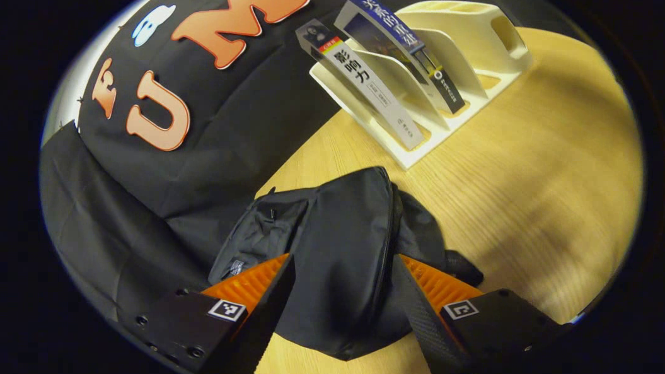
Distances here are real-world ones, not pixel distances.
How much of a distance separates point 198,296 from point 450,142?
0.966 feet

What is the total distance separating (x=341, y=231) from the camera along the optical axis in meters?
0.224

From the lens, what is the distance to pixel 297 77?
0.515 meters

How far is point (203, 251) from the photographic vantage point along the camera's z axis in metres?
0.806

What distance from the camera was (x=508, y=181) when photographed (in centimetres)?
13.8

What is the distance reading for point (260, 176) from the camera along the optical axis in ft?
2.512

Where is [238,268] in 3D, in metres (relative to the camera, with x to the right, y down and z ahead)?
(-0.165, 0.163, 0.300)

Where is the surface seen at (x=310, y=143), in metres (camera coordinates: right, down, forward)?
(-0.073, -0.161, 0.643)

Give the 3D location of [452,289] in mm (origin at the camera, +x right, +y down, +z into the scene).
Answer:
(66, 65, 84)

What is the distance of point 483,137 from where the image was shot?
0.608ft

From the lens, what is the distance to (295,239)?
0.289 meters

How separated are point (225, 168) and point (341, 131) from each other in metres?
0.482

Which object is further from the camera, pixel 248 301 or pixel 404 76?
pixel 404 76

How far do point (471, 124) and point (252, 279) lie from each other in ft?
0.977

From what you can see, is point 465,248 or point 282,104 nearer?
point 465,248

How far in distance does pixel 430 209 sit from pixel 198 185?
2.749 ft

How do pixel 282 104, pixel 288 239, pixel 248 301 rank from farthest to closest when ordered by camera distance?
1. pixel 282 104
2. pixel 288 239
3. pixel 248 301

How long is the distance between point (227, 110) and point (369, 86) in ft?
1.708

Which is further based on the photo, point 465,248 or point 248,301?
point 465,248

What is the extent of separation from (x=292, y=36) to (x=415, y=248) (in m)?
0.633

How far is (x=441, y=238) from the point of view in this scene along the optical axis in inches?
6.21

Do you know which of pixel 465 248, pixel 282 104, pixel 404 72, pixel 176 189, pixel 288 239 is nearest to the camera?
pixel 465 248

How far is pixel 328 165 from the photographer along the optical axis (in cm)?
44.3
